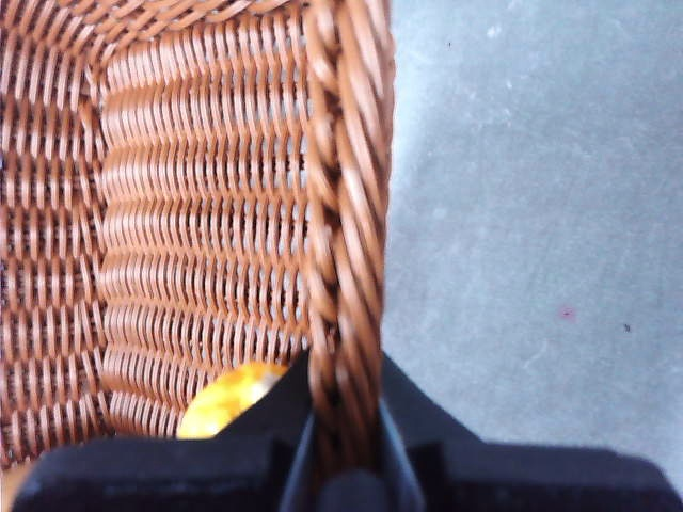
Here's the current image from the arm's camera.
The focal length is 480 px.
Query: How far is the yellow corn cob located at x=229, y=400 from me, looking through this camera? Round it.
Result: The camera is 15 centimeters from the yellow corn cob located at x=229, y=400.
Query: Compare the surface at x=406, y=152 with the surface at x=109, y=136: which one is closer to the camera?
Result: The surface at x=109, y=136 is nearer.
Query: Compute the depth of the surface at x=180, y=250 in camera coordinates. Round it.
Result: Depth: 20 centimeters.
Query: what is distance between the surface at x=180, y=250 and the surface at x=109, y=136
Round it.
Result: Roughly 7 centimeters in a straight line.
